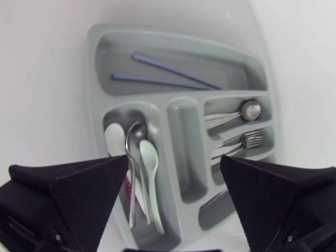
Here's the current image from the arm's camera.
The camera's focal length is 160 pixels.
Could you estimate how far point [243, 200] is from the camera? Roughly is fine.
7 cm.

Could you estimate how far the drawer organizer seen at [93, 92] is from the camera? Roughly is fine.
13 cm.

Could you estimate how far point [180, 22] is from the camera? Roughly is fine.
24 cm.

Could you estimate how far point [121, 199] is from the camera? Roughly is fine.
16 cm.

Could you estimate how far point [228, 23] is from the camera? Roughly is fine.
34 cm.

